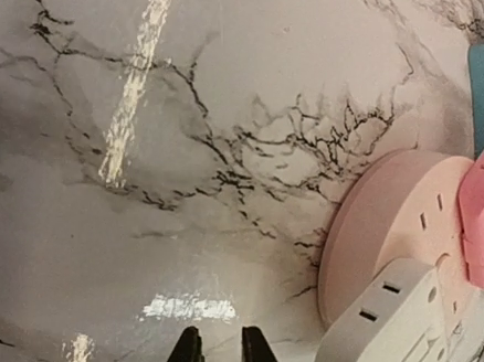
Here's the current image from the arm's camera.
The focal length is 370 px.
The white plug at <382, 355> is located 0.052m from the end effector's fingertips.
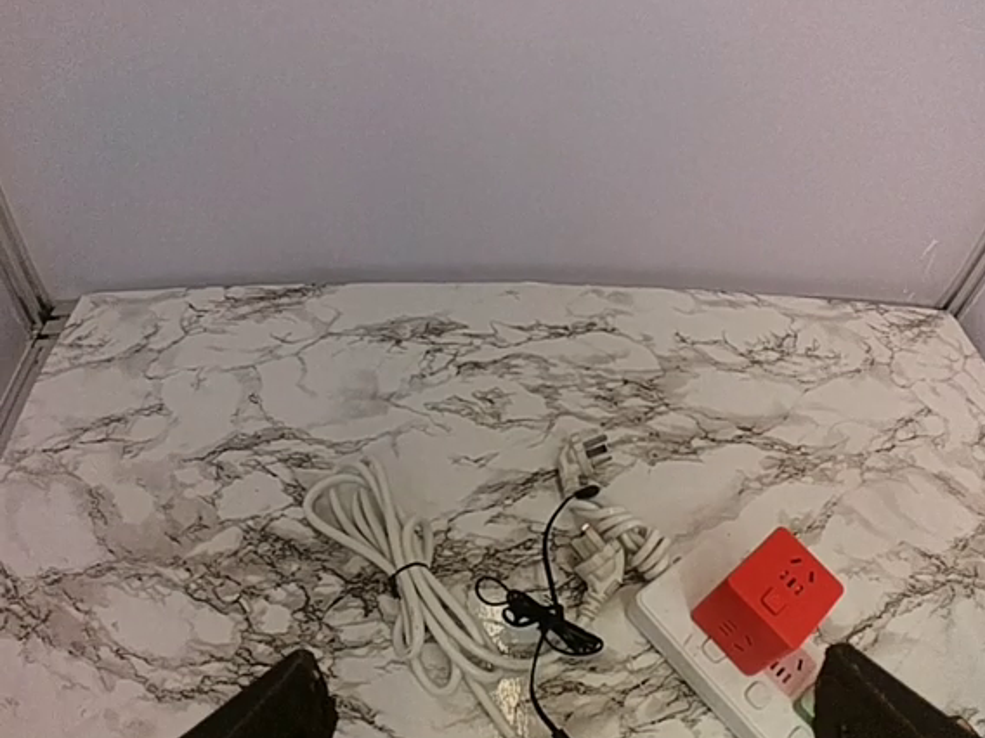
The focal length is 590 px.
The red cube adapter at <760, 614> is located 0.239m from the end effector's fingertips.
